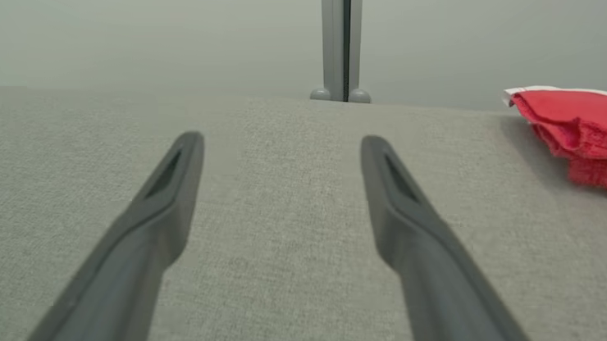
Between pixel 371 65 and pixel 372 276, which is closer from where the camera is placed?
pixel 372 276

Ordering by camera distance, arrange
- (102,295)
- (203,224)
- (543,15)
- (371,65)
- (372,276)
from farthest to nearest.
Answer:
(371,65), (543,15), (203,224), (372,276), (102,295)

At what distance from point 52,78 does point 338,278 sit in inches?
34.63

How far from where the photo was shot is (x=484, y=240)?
0.25 meters

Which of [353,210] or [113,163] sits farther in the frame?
[113,163]

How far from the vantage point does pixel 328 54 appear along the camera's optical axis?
67.1 cm

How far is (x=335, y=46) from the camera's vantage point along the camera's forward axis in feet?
2.17

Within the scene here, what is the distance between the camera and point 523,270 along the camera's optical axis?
0.23m

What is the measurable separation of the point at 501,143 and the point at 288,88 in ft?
1.48

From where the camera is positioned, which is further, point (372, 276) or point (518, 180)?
point (518, 180)

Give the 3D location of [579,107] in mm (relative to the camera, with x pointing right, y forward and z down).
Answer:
(206, 300, -47)

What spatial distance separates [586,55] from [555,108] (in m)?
0.37

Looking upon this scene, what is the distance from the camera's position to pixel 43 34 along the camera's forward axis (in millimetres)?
776

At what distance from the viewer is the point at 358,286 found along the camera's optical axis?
0.734 feet

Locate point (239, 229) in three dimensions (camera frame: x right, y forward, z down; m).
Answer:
(-0.041, 0.258, 0.037)

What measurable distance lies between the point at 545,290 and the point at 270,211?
0.16 metres

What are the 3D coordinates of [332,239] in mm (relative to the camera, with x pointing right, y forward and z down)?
(17, 250, 41)

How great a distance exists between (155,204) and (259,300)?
151 mm

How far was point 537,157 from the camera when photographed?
0.32 metres

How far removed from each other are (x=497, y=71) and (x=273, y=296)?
560 mm

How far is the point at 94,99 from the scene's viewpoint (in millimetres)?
452

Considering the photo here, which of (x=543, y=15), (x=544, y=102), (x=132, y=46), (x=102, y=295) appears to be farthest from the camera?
(x=132, y=46)

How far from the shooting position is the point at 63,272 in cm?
23.7
